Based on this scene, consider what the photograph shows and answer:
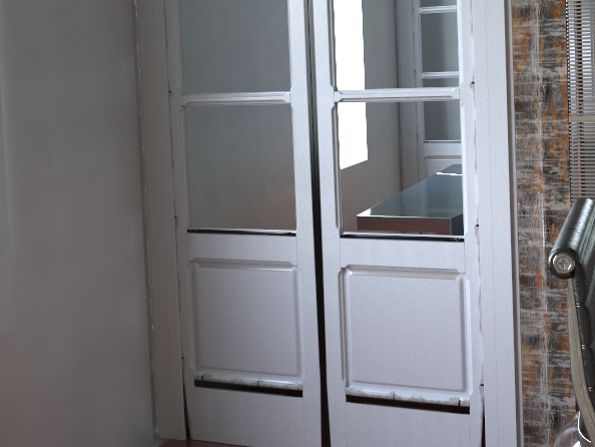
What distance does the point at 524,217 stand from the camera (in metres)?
2.57

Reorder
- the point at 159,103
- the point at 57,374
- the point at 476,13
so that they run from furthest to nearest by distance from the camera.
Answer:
the point at 159,103 > the point at 57,374 > the point at 476,13

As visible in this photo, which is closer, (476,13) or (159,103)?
(476,13)

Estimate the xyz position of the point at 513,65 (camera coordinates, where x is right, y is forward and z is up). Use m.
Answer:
(0.63, 2.52, 0.46)

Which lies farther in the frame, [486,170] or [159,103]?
[159,103]

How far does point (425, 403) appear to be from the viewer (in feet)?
9.25

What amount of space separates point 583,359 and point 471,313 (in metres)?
1.59

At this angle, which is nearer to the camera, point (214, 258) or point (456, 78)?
point (456, 78)

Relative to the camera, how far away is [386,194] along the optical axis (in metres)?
2.76

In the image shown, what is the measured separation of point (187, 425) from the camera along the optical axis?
3.18 meters

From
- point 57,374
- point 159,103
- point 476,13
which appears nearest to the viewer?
point 476,13

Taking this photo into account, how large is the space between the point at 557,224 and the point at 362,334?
2.38ft

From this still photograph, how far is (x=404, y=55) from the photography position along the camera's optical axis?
2.66 m

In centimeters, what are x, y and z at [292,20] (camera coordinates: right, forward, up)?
(-2, 276, 64)

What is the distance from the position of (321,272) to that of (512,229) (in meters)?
0.63

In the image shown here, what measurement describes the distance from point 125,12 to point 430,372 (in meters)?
1.53

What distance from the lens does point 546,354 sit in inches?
103

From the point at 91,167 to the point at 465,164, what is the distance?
1.16 meters

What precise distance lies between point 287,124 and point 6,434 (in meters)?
1.20

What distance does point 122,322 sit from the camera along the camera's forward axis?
3021 mm

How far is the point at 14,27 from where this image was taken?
246 cm

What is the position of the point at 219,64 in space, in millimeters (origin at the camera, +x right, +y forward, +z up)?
(-257, 2905, 523)

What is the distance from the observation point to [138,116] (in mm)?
3043
